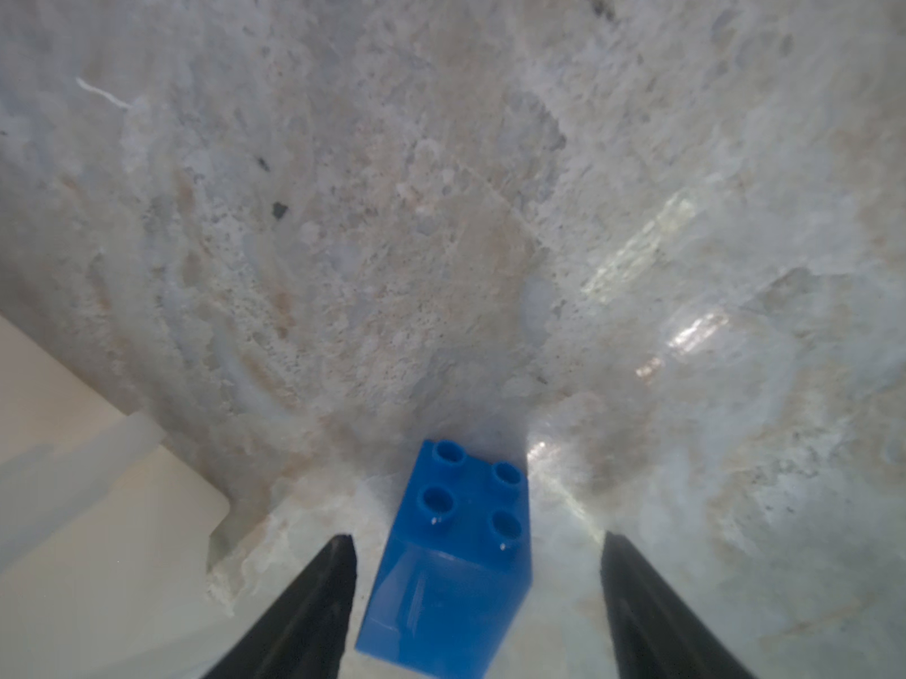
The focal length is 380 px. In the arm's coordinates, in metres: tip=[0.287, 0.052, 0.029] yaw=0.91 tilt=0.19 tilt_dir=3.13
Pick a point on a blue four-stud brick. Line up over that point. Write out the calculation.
Blue four-stud brick: pixel (451, 564)
Spot straight below the gripper: (489, 556)
Gap right in the image: about -0.007 m
Gap up in the image: about 0.011 m (measured in the arm's xy plane; from this camera angle, the point appears below the landing spot)
Image right, in the arm's axes = (cos(yaw), sin(yaw)) = (cos(0.91), sin(0.91)) = (0.614, 0.790)
Image up, in the arm's axes = (-sin(yaw), cos(yaw)) = (-0.790, 0.614)
Move = gap right * image right + gap up * image up = -0.007 * (0.614, 0.790) + 0.011 * (-0.790, 0.614) = (-0.013, 0.001) m
New position = tip + move = (0.287, 0.052) + (-0.013, 0.001) = (0.274, 0.053) m
Distance to move = sqrt((-0.013)^2 + 0.001^2) = 0.013 m
Lined up to begin with (within 0.02 m)? 0.013 < 0.02, so yes
